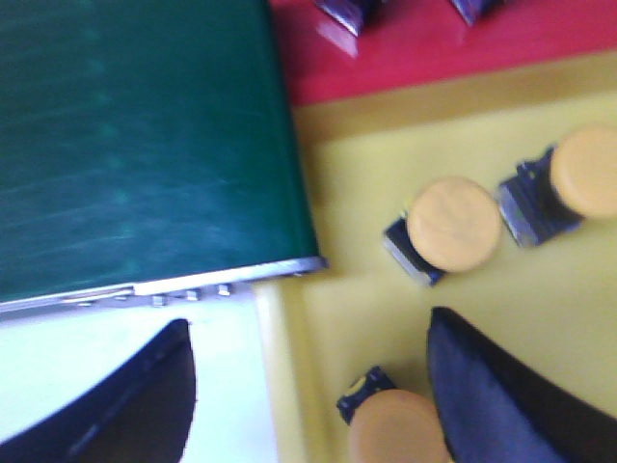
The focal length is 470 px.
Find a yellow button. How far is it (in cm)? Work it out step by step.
Position in the image: (583, 163)
Edge pixels: (583, 128), (583, 215)
Size in pixels = 215 - 128 = 87 px
Actual size ≈ 3.7 cm
Distance from the camera = focal length * actual size / size in pixels = 470 * 3.7 / 87 = 20.0 cm
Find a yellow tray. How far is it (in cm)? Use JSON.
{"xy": [545, 299], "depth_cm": 25.9}
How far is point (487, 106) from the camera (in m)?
0.269
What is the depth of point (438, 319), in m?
0.108
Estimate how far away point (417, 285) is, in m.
0.260
